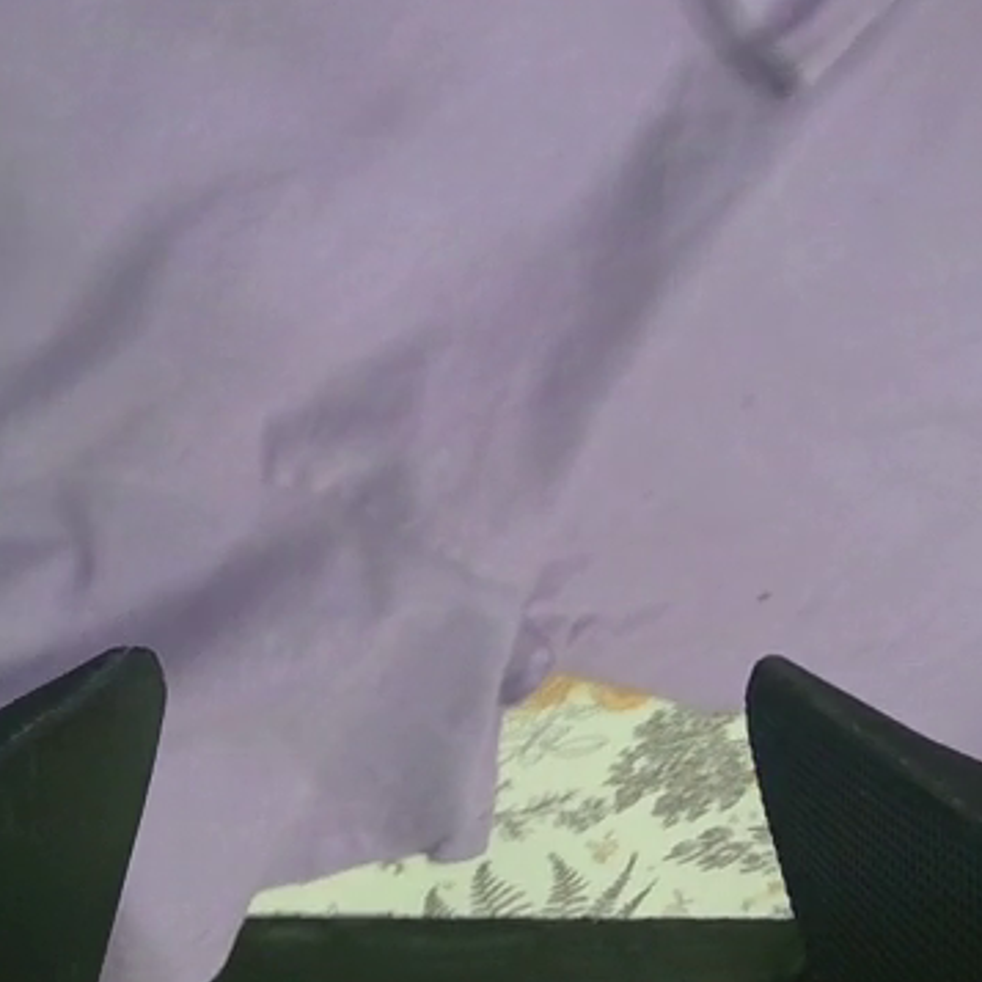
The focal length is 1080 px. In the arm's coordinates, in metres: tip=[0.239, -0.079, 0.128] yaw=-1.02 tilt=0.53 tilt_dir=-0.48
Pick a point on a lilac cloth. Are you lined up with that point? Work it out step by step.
Lilac cloth: at (430, 287)
Spot straight below the gripper: (221, 363)
Gap right in the picture ≈ 0.048 m
Gap up in the picture ≈ 0.009 m
Picture right, in the arm's axes = (cos(yaw), sin(yaw)) = (cos(-1.02), sin(-1.02)) = (0.523, -0.852)
Picture up, in the arm's axes = (-sin(yaw), cos(yaw)) = (0.852, 0.523)
Move = gap right × picture right + gap up × picture up = 0.048 × (0.523, -0.852) + 0.009 × (0.852, 0.523) = (0.033, -0.036) m
New position = tip + move = (0.239, -0.079) + (0.033, -0.036) = (0.272, -0.115) m
Distance to move = √(0.033² + (-0.036)²) = 0.049 m
Lined up (within 0.02 m)? 0.049 ≥ 0.02, so no
